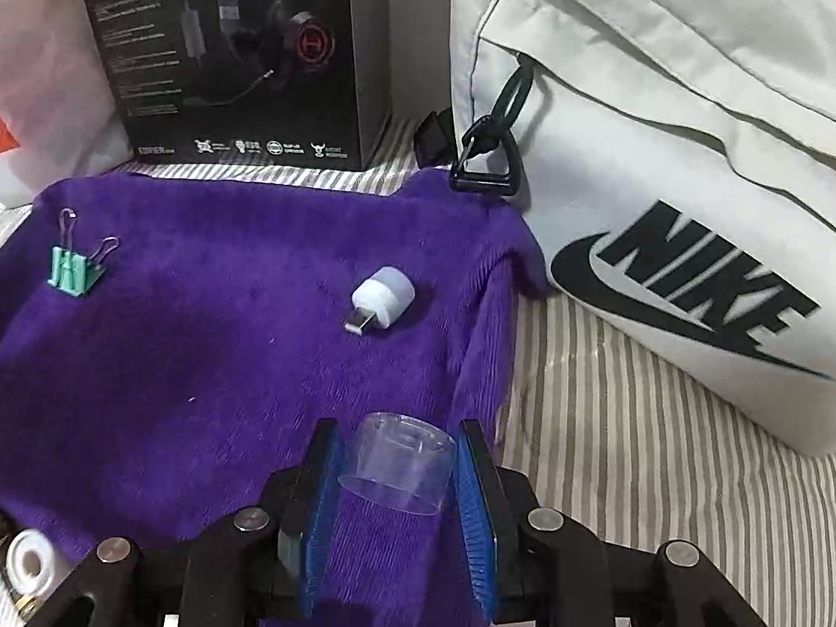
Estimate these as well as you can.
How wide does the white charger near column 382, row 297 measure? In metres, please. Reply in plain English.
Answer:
The breadth of the white charger near column 382, row 297 is about 0.023m.
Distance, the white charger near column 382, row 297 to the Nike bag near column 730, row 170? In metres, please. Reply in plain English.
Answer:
Between the white charger near column 382, row 297 and the Nike bag near column 730, row 170, the distance is 0.160m.
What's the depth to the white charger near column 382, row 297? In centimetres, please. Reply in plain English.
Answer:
Looking through the camera, the white charger near column 382, row 297 is about 20.7cm away.
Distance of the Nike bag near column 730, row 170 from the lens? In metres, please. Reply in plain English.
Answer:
The z-distance from the camera to the Nike bag near column 730, row 170 is 0.135m.
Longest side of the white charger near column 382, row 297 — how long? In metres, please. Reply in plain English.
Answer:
At its longest, the white charger near column 382, row 297 measures roughly 0.036m.
